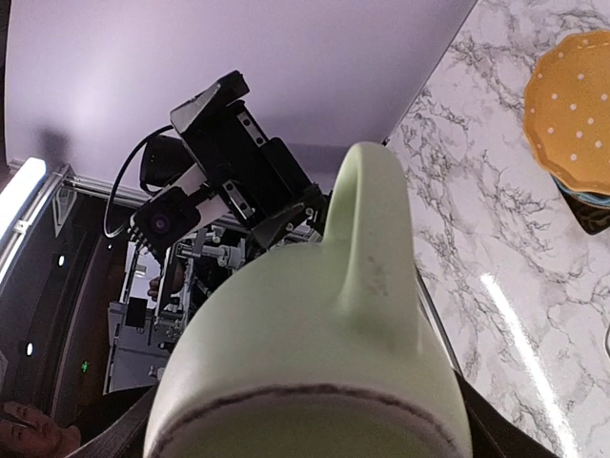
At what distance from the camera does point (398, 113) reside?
2.415 feet

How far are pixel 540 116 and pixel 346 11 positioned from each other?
43.6 centimetres

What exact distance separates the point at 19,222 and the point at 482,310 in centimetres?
84.6

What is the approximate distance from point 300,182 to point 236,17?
470 mm

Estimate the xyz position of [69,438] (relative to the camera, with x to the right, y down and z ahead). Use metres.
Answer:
(-0.574, 0.532, 0.566)

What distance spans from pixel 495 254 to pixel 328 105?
483 millimetres

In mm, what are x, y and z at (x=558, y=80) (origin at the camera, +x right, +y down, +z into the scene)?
(311, -174, 279)

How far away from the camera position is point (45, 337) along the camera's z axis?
3.122m

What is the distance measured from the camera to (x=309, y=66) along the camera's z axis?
63.3 cm

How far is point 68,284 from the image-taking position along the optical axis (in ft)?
12.109

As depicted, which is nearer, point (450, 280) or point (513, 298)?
point (513, 298)

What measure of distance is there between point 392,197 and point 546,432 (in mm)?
405

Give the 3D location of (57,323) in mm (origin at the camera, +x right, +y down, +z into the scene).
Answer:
(-3145, 1275, 3385)

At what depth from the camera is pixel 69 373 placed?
11.228ft

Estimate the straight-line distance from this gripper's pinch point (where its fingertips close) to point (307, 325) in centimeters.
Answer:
5.2

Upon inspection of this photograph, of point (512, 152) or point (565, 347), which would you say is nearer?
point (565, 347)

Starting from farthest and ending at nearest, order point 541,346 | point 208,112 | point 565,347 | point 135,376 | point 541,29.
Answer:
point 135,376
point 541,29
point 541,346
point 565,347
point 208,112

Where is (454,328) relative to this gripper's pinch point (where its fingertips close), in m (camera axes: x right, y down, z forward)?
(0.230, 0.101, 0.342)

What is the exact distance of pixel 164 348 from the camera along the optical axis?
3242 mm

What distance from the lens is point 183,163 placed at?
31.1 cm

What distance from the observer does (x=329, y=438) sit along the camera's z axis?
0.046 meters

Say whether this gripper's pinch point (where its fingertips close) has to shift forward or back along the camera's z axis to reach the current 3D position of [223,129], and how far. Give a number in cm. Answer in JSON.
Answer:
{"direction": "forward", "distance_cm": 17.1}

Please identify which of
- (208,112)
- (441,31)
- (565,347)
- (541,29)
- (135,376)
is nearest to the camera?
(208,112)

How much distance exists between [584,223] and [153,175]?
1.528 feet

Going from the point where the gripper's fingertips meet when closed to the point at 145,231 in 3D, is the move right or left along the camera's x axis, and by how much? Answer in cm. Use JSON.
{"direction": "left", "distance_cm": 11.2}

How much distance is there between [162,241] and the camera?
0.750 ft
